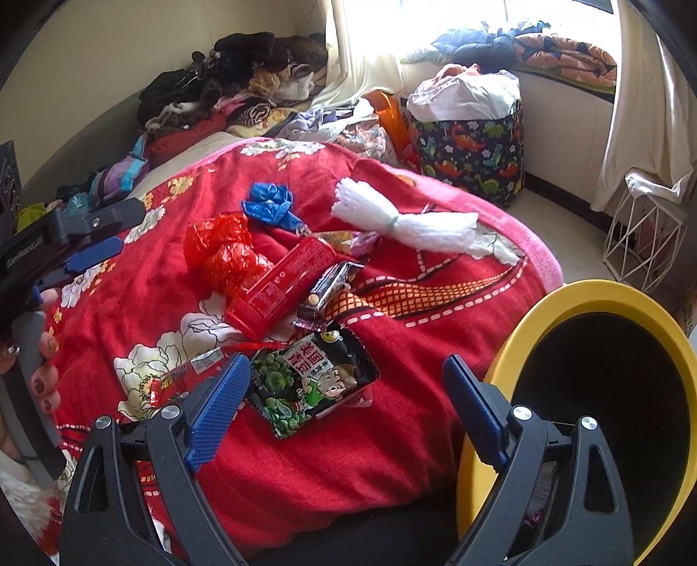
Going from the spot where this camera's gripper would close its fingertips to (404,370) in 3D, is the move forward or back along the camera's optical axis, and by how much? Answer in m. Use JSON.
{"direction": "forward", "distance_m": 0.029}

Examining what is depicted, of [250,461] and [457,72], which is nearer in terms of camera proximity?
[250,461]

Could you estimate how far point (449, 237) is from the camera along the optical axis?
19.9cm

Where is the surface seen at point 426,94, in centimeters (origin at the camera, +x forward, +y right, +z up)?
(83.2, 31.8, 76.6)

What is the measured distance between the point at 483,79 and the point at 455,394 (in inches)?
46.01

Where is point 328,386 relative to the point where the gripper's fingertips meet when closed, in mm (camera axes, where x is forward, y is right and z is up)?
(16, -12, -21)

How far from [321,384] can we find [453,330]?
0.10 m

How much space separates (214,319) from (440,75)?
1206 mm

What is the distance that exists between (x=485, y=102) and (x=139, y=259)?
1103mm

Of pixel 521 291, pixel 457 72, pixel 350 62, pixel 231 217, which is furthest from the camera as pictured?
pixel 350 62

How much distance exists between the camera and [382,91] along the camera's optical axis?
1262 millimetres

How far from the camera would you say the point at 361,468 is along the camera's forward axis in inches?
5.20

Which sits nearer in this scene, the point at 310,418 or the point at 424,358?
the point at 310,418

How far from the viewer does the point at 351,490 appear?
0.405ft

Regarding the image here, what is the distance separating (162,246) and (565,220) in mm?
1470

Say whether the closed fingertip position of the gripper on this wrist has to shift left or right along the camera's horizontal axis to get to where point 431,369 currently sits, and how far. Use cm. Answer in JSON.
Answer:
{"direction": "right", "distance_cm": 5.3}

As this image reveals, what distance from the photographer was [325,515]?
0.12m

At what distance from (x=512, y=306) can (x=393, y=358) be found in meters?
0.11

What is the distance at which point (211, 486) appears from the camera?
115 millimetres

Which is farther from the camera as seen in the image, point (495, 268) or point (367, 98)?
point (367, 98)

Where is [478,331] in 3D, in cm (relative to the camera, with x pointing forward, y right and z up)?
(17.3, 9.4, -3.2)

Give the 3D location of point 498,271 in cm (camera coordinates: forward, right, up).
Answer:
(20.3, 13.0, 1.2)

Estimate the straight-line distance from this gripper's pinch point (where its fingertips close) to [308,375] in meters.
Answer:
0.04

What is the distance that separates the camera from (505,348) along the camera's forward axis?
134 mm

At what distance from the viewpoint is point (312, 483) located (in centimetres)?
12.2

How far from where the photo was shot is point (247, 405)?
153mm

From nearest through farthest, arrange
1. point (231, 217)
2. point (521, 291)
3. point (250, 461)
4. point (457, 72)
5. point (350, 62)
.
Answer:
point (250, 461), point (521, 291), point (231, 217), point (457, 72), point (350, 62)
